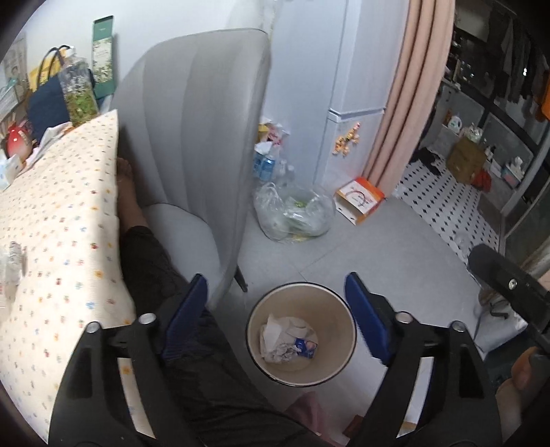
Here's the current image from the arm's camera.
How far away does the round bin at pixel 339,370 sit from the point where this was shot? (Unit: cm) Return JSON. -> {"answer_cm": 34.7}
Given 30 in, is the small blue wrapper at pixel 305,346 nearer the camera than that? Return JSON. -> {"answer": true}
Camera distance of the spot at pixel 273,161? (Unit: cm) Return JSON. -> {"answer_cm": 94.1}
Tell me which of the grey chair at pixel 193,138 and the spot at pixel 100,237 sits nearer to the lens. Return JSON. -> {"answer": "spot at pixel 100,237"}
